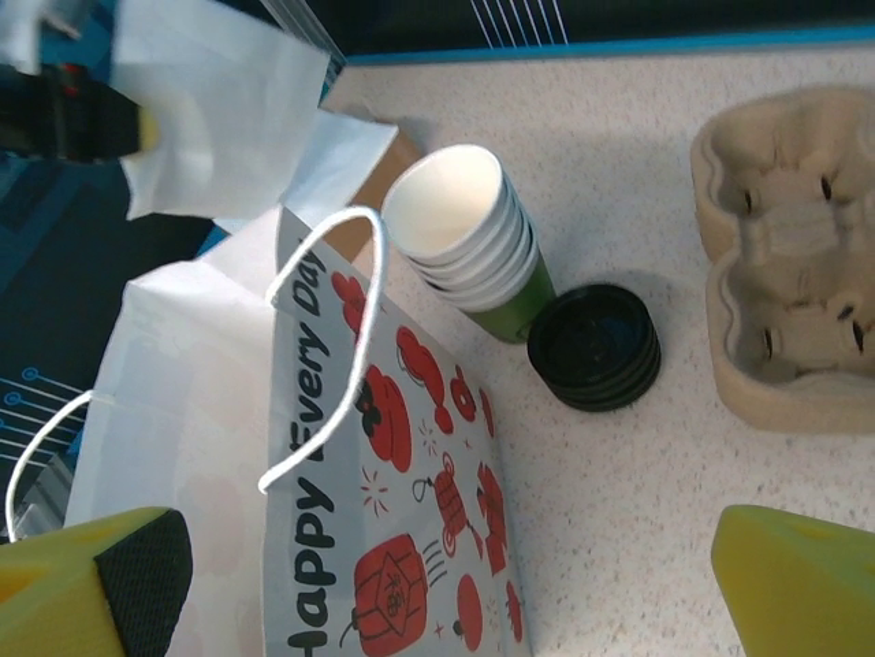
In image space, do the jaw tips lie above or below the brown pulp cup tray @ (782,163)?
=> The jaw tips appear below the brown pulp cup tray @ (782,163) in the frame.
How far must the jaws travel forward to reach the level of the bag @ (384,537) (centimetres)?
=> Roughly 10.3 centimetres.
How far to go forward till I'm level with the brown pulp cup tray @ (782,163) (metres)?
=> Still 0.312 metres.
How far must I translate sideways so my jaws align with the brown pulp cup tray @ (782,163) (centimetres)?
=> It's 23.4 centimetres right.
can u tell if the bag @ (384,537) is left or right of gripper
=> Should be left.
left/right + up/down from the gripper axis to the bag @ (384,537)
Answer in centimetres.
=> Move 2.6 centimetres left and 11.2 centimetres down.
